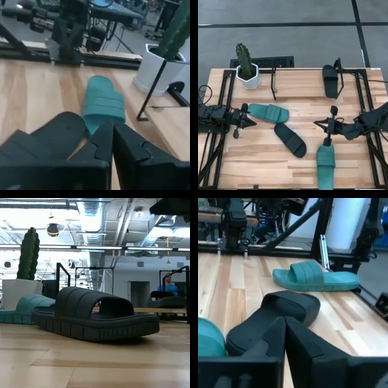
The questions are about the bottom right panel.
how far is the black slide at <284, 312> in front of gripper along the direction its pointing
8.1 inches.
